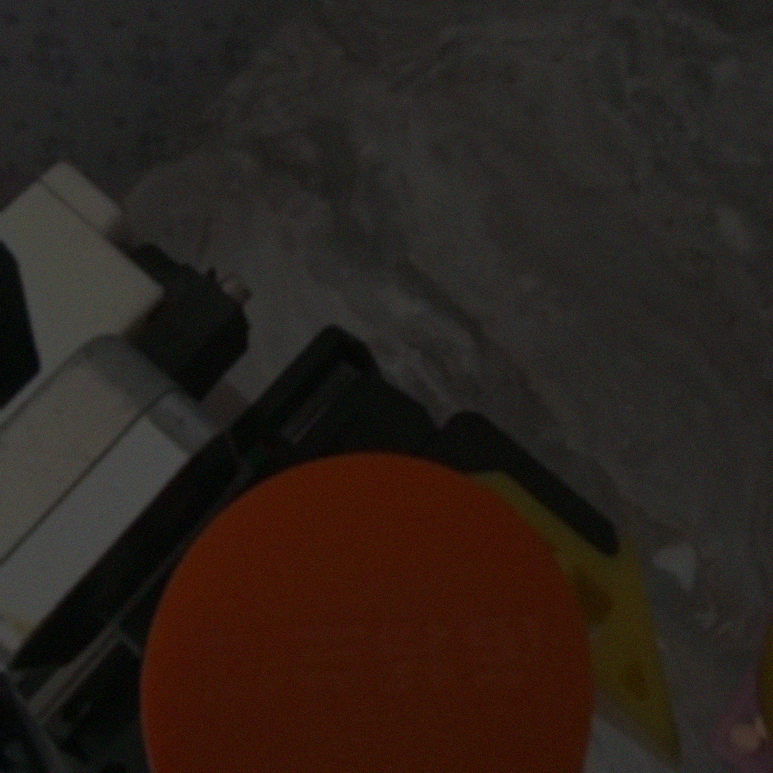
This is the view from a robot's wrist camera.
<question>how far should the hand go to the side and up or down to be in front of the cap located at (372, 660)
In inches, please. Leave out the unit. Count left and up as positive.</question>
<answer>(-0.1, -0.2)</answer>
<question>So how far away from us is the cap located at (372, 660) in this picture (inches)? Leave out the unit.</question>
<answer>3.9</answer>
